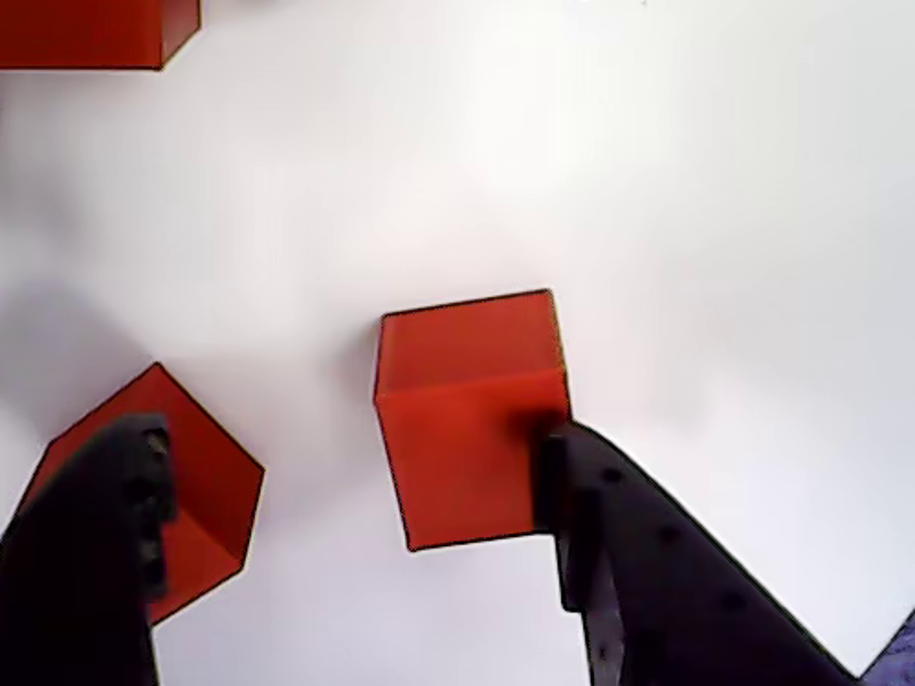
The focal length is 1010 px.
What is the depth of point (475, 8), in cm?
11.4
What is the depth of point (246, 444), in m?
0.14
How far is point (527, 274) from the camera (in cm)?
12.6
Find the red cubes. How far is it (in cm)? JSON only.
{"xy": [470, 413], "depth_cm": 11.1}
